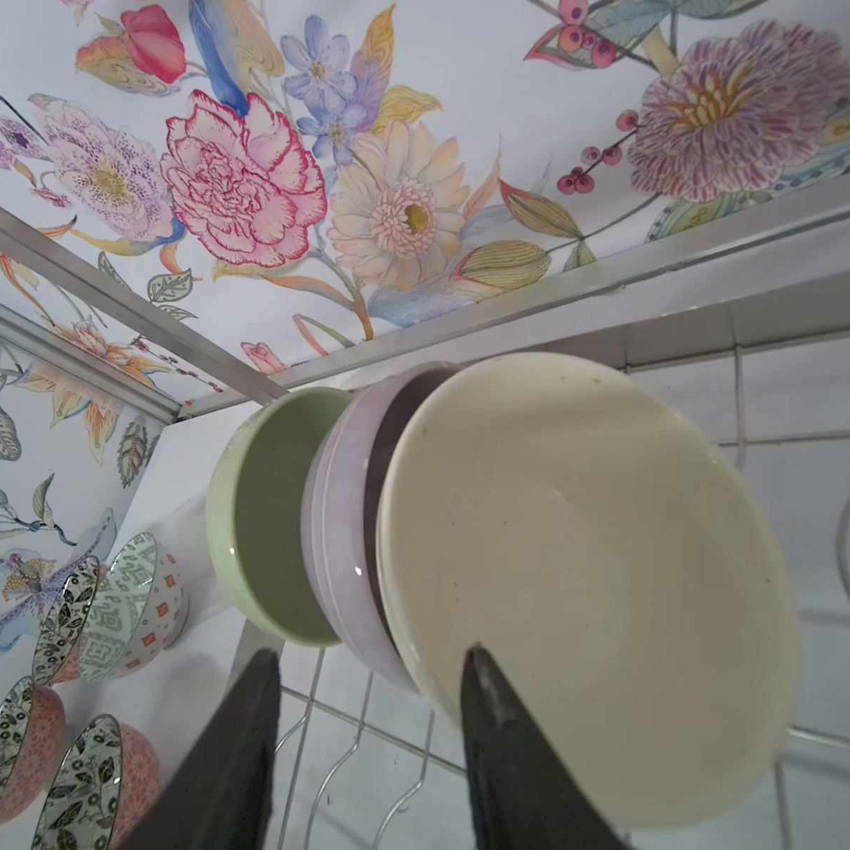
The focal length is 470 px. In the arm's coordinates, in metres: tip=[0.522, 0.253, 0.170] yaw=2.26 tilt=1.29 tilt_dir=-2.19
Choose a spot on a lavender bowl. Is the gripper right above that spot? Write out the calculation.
Lavender bowl: at (351, 462)
Where the gripper would land: (419, 690)
Error right in the image: about -0.017 m
Error up in the image: about 0.062 m
Image right, in the arm's axes = (cos(yaw), sin(yaw)) = (cos(2.26), sin(2.26)) = (-0.636, 0.772)
Image up, in the arm's axes = (-sin(yaw), cos(yaw)) = (-0.772, -0.636)
Move = error right * image right + error up * image up = -0.017 * (-0.636, 0.772) + 0.062 * (-0.772, -0.636) = (-0.037, -0.053) m
Goal = tip + move = (0.522, 0.253) + (-0.037, -0.053) = (0.485, 0.200) m
Distance to move = sqrt((-0.037)^2 + (-0.053)^2) = 0.065 m
Lined up (within 0.02 m)? 0.065 >= 0.02, so no
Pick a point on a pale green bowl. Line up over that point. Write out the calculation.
Pale green bowl: at (262, 467)
Where the gripper would land: (419, 690)
Error right in the image: about -0.077 m
Error up in the image: about 0.091 m
Image right, in the arm's axes = (cos(yaw), sin(yaw)) = (cos(2.26), sin(2.26)) = (-0.636, 0.772)
Image up, in the arm's axes = (-sin(yaw), cos(yaw)) = (-0.772, -0.636)
Move = error right * image right + error up * image up = -0.077 * (-0.636, 0.772) + 0.091 * (-0.772, -0.636) = (-0.021, -0.117) m
Goal = tip + move = (0.522, 0.253) + (-0.021, -0.117) = (0.501, 0.136) m
Distance to move = sqrt((-0.021)^2 + (-0.117)^2) = 0.119 m
Lined up before the move (within 0.02 m)? 0.119 >= 0.02, so no
